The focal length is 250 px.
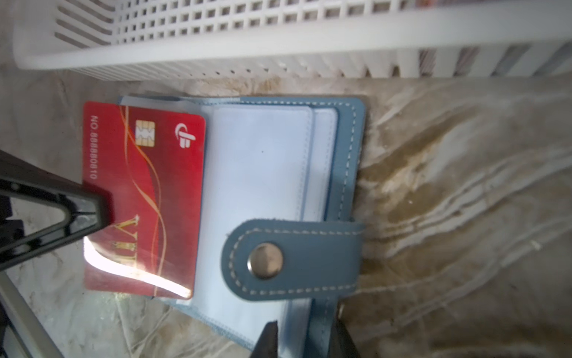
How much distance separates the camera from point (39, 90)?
242 millimetres

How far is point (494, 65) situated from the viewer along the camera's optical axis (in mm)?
68

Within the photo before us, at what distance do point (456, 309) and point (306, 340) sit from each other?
0.054 metres

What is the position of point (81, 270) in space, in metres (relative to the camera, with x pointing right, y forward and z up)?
(-0.146, 0.188, -0.063)

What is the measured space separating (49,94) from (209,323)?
237mm

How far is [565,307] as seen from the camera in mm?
62

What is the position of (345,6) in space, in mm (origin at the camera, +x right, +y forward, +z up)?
(24, 100, 63)

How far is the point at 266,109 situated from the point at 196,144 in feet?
0.124

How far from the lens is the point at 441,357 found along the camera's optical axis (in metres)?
0.075

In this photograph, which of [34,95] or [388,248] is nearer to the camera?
[388,248]

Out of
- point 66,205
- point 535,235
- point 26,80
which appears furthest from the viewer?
point 26,80

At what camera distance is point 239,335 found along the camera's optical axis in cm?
11.1

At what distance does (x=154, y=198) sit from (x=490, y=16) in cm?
13.4

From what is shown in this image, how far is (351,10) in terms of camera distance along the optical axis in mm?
102

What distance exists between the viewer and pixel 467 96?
0.257 feet

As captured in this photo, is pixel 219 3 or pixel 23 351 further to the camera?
pixel 23 351

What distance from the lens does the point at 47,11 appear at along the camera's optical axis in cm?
16.4

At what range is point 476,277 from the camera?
0.072 metres

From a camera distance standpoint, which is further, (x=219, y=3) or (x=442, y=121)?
(x=219, y=3)

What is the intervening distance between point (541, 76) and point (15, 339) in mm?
397

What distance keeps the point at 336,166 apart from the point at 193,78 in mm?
98

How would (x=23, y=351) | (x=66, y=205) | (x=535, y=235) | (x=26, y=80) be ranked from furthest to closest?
(x=26, y=80) → (x=23, y=351) → (x=66, y=205) → (x=535, y=235)

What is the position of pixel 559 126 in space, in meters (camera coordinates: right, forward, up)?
(0.078, 0.066, 0.014)
